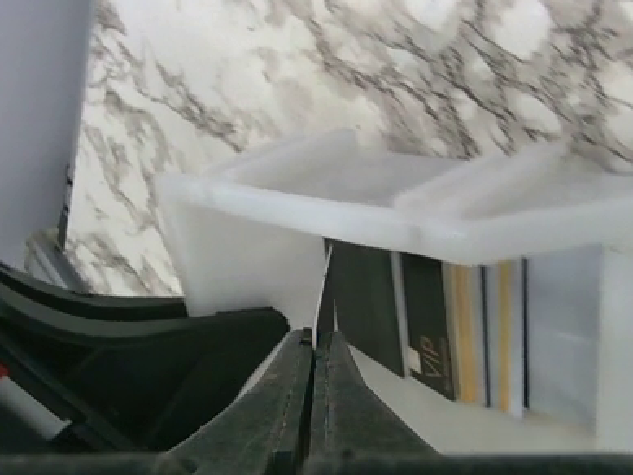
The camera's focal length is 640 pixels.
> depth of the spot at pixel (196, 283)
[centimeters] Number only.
26.8
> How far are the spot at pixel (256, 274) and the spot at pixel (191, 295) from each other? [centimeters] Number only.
3.1
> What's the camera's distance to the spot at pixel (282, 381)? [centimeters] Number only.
10.7
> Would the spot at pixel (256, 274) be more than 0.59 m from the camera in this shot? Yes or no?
No
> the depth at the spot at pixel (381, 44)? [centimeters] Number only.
27.6
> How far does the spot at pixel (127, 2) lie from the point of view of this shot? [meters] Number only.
0.414
